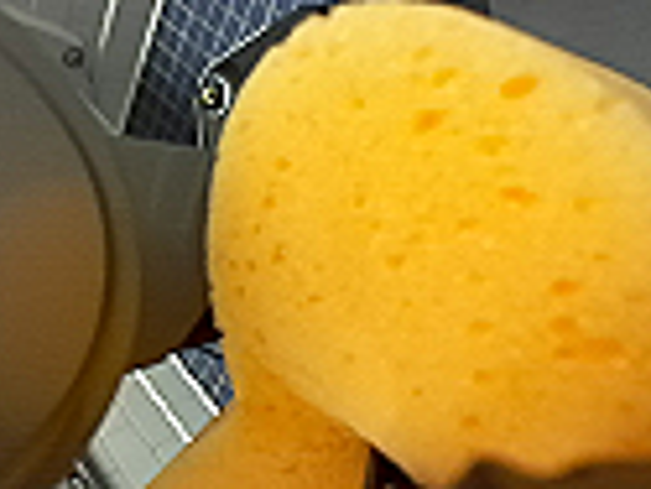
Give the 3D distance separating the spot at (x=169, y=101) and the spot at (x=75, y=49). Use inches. approximately 8.5 in
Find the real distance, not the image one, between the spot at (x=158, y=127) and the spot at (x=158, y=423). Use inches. approximately 28.7 in
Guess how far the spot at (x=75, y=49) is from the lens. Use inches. approximately 39.4 in
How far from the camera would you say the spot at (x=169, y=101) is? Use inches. approximately 44.3 in
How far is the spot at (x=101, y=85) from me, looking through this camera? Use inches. approximately 44.5 in
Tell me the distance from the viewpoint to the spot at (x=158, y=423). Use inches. approximately 43.3 in
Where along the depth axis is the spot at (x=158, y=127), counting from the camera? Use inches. approximately 45.7 in
